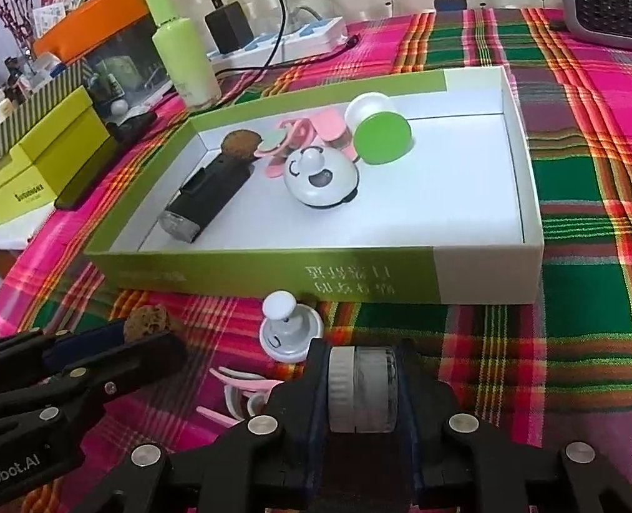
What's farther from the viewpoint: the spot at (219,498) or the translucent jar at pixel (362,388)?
The translucent jar at pixel (362,388) sits farther back.

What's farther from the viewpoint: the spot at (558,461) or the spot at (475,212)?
The spot at (475,212) sits farther back.

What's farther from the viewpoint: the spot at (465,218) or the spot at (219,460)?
The spot at (465,218) sits farther back.

